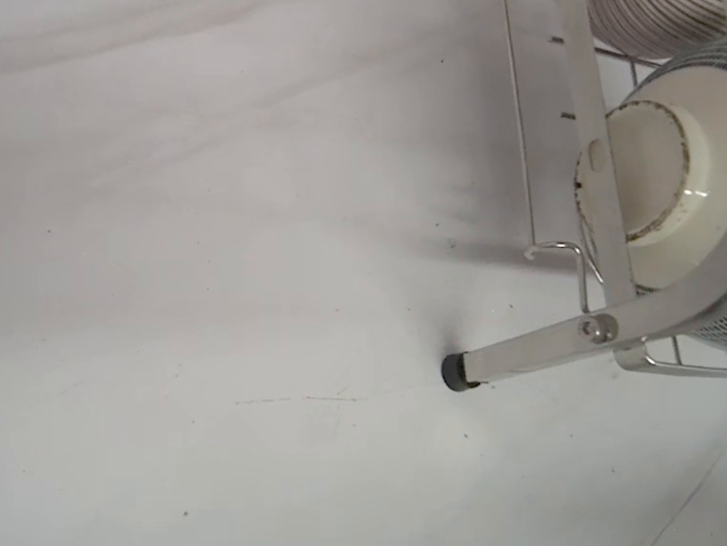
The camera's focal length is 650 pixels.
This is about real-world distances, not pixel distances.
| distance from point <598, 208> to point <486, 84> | 5.3 in |
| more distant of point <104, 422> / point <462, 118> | Point <462, 118> |
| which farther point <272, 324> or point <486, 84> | Point <486, 84> |
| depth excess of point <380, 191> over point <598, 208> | 2.1 in |
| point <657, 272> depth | 10.0 in |
